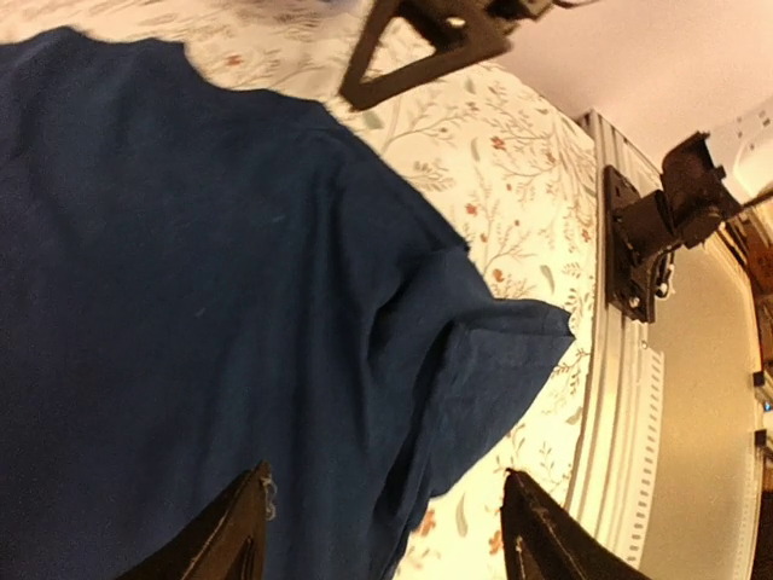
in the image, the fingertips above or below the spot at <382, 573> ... above
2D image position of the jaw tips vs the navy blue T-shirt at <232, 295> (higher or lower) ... lower
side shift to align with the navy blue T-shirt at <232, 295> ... 8.4 centimeters to the left
